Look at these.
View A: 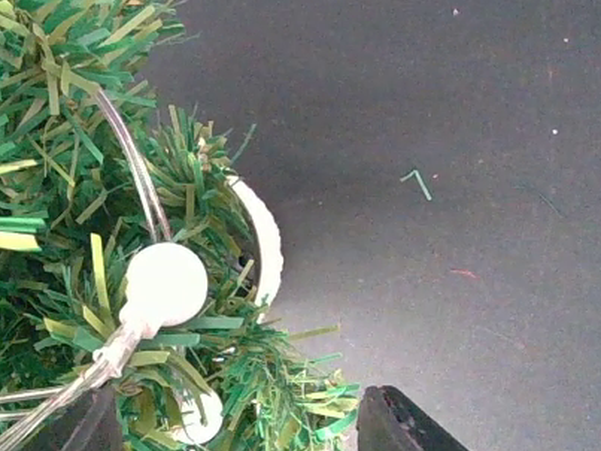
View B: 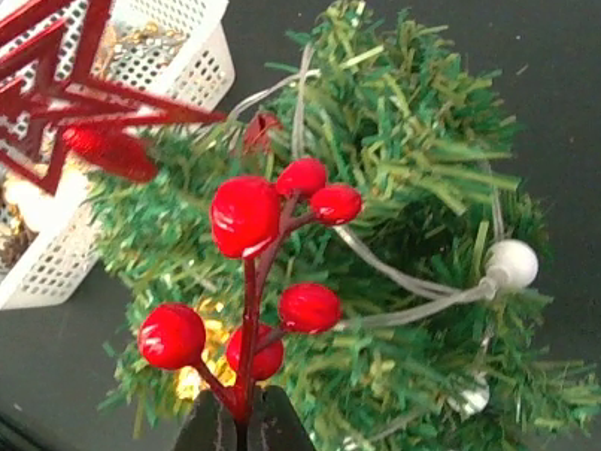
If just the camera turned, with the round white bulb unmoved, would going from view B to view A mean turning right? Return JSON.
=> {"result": "yes"}
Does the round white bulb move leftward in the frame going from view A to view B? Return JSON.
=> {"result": "no"}
